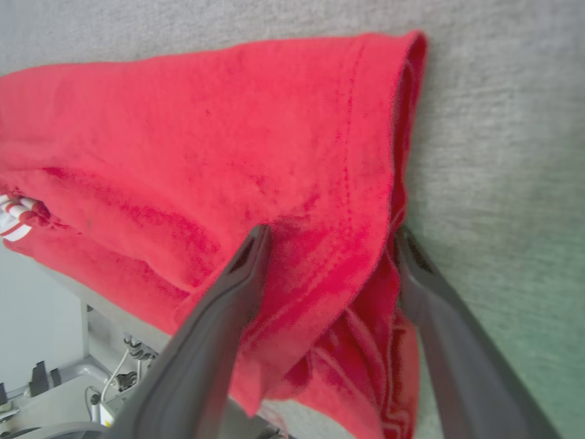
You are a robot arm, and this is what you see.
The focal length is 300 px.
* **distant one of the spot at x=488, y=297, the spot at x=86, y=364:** The spot at x=86, y=364.
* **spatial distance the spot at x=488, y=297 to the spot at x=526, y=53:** 5.9 cm.
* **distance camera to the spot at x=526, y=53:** 5.5 cm.
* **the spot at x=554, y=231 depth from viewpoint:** 6.0 cm.
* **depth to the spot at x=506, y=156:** 6.3 cm.
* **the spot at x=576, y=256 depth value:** 5.8 cm.
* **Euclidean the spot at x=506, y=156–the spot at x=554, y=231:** 2.0 cm.
